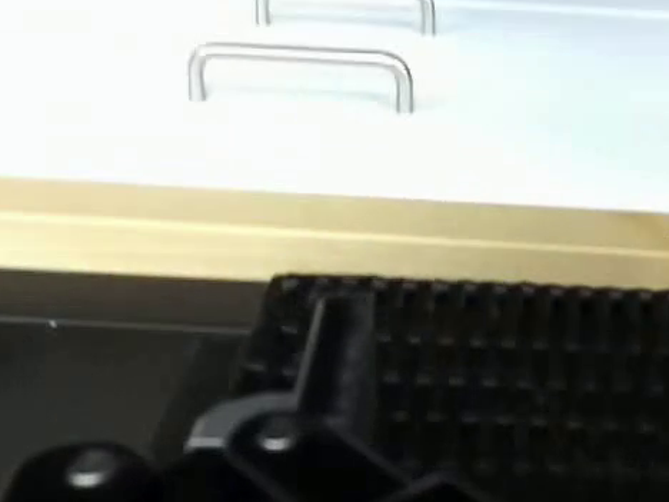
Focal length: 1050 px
Operator: What's the z-distance of the spot at x=313, y=391 from the camera? (in centimetres) Roughly is fine. Number only.
Robot: 13
Operator: From the viewpoint of this shot, is the spot at x=536, y=76 under 30 cm away? (yes/no)
Robot: no
Operator: Is the spot at x=119, y=281 nearer to the point the photo was taken from than the spot at x=582, y=123? (yes/no)
Robot: yes
Operator: The spot at x=575, y=288 and the spot at x=313, y=391: distance? (in centimetres) Roughly is fine. Number only.
Robot: 30
Operator: Please tell me the depth of the spot at x=332, y=281 as seen from the camera. (in centimetres) Roughly is fine. Number only.
Robot: 42
Operator: How far from the camera would you say the spot at x=75, y=173 is? (in centimetres) Roughly is fine. Number only.
Robot: 46
Operator: Say the depth of the spot at x=575, y=288. (in centimetres) Roughly is fine. Number only.
Robot: 42
